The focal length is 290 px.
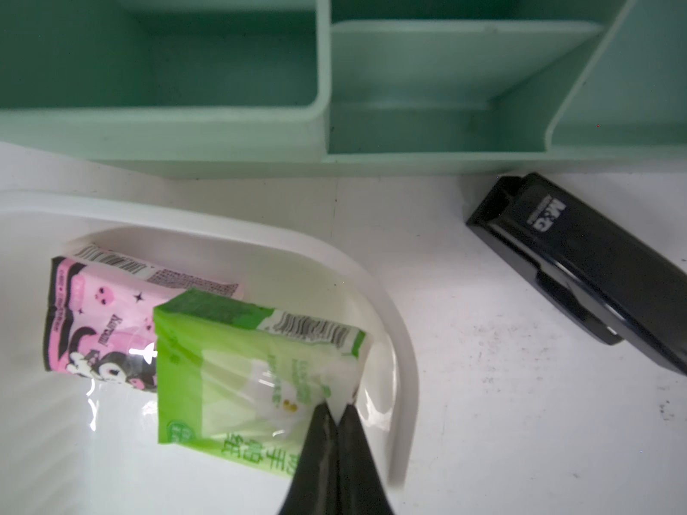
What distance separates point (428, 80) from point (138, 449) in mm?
223

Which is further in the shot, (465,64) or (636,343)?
(636,343)

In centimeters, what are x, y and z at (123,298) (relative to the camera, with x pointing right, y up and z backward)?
(-8.1, -1.4, -10.1)

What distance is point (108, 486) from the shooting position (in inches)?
6.11

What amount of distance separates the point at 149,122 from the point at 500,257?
16.4cm

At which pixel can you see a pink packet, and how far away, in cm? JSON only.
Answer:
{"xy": [102, 320], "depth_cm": 10.2}

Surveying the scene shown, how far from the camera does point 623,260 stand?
124mm

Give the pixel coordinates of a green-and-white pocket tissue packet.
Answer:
(244,370)

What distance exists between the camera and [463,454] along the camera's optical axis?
174mm

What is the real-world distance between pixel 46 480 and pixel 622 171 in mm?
326

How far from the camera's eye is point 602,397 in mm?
177

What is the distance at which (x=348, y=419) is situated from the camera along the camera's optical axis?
0.084 meters

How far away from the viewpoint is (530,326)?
0.168 meters

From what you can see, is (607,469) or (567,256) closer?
(567,256)

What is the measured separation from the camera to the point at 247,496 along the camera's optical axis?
16.4cm

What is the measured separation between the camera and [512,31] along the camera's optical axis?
8.4 cm

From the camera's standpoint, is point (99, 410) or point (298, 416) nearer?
point (298, 416)

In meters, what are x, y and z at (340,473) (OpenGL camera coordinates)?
(-0.001, -0.049, -0.070)

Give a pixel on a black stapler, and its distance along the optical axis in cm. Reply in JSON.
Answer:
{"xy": [600, 277], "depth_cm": 12.4}

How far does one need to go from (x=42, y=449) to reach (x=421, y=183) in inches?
9.07
